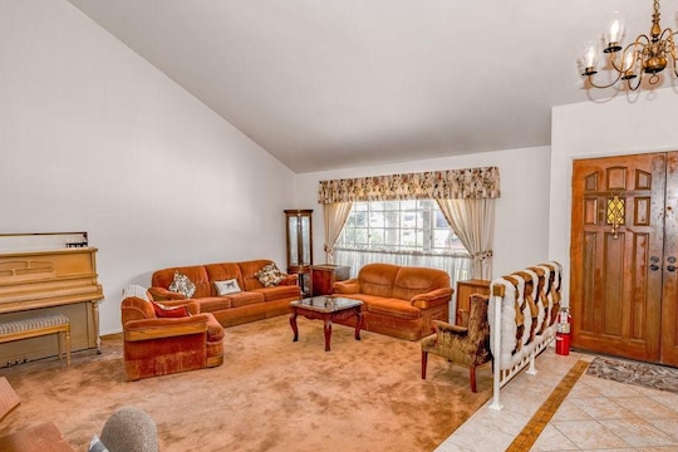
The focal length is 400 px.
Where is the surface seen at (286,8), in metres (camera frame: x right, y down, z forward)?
(-0.49, -2.06, 3.88)

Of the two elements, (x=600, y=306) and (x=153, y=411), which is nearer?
(x=153, y=411)

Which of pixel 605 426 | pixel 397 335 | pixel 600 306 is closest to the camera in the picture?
pixel 605 426

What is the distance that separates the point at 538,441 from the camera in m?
2.61

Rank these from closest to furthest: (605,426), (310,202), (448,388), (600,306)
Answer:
(605,426) → (448,388) → (600,306) → (310,202)

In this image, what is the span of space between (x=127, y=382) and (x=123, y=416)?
290 centimetres

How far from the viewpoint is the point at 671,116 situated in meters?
3.69

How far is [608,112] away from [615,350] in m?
2.41

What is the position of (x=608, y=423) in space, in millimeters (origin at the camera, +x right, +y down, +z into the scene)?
(1923, 1414, 2814)

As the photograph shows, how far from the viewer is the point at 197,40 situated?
15.9ft

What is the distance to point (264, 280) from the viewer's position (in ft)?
21.4

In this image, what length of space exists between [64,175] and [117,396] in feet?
9.66

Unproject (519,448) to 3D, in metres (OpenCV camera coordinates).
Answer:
(1.16, 1.43, 2.53)

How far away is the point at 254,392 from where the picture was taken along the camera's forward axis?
3498 millimetres

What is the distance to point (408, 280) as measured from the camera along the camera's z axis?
5710 mm

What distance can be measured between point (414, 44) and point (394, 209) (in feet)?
10.3

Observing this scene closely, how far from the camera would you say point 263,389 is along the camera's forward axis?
11.6 feet

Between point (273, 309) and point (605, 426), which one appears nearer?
point (605, 426)

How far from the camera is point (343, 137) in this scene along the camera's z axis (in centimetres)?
602

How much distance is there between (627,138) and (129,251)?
19.8ft

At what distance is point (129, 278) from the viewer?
5.55 meters

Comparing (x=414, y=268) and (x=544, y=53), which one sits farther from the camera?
(x=414, y=268)

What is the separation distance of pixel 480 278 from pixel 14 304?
536 centimetres
